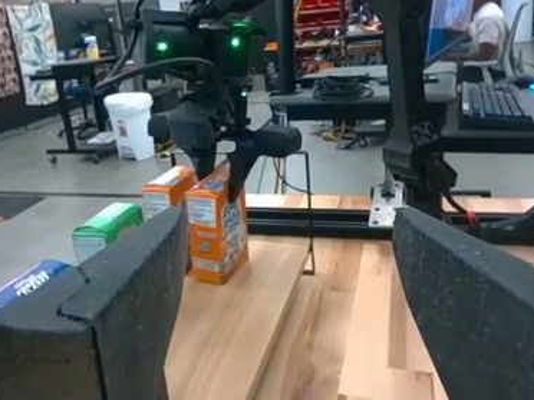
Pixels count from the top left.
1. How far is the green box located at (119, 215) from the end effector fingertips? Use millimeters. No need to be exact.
416
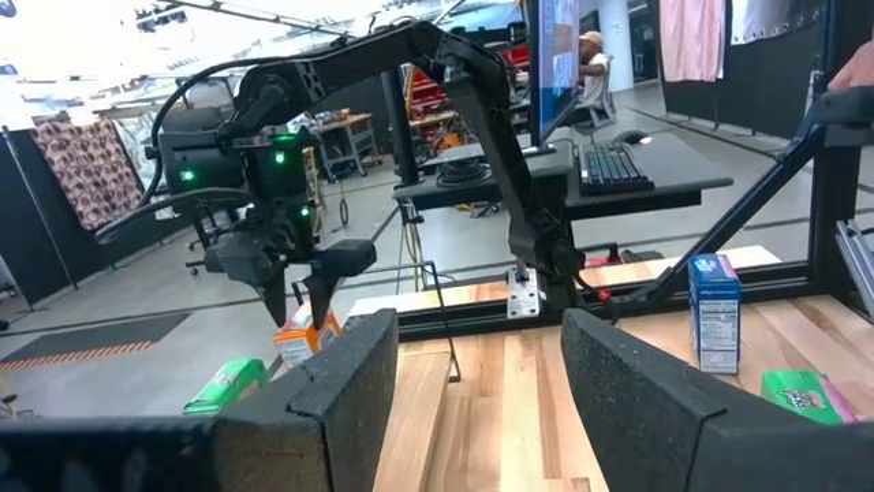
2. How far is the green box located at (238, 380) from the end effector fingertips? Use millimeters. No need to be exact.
386
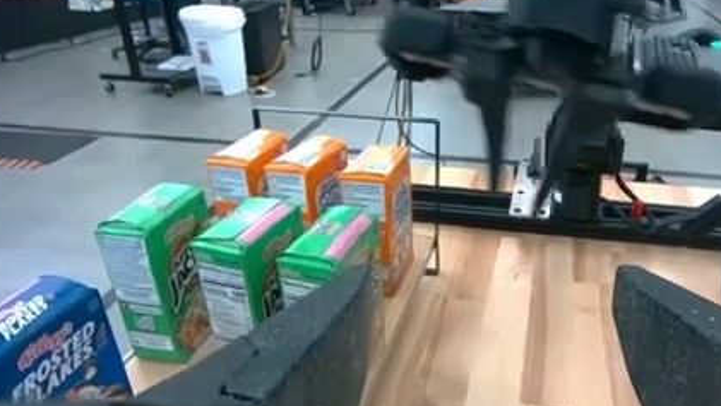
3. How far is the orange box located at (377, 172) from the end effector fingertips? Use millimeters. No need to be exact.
365
